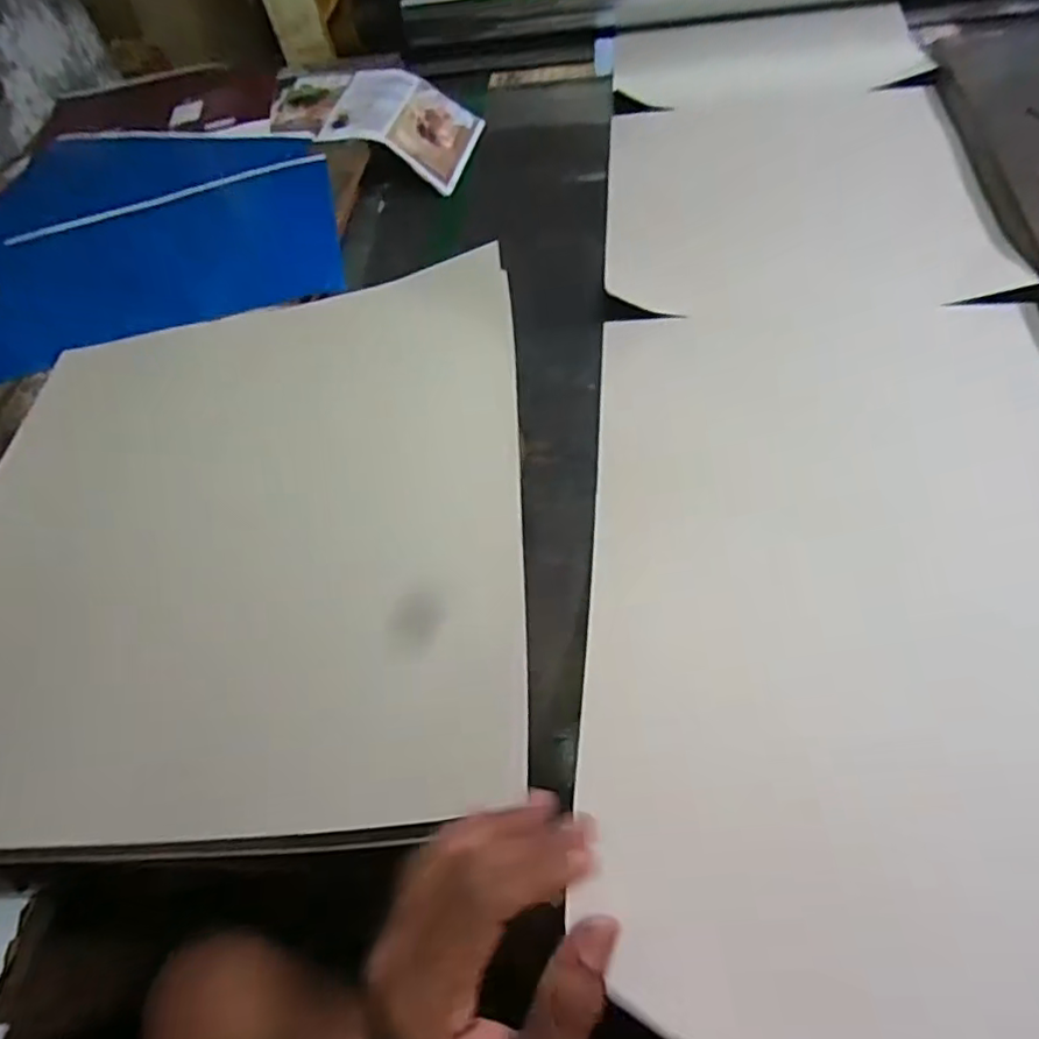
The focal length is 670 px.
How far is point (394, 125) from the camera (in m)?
0.962
